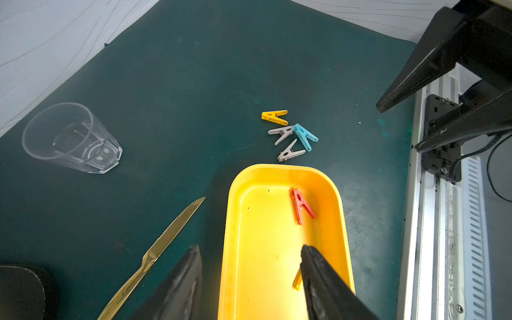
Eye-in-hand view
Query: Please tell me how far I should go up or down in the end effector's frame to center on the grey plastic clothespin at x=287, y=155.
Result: 65 mm down.
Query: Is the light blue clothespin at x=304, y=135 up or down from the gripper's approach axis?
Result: Down.
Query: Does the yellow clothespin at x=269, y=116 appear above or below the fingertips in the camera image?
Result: Above.
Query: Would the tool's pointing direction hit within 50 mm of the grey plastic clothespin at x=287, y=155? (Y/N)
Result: N.
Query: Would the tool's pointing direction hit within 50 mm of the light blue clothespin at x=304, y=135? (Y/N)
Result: N.
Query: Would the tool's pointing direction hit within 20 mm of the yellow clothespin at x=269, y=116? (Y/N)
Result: N.
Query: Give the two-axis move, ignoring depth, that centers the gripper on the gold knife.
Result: 190 mm to the left and 192 mm down.
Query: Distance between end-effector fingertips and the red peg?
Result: 231 mm.
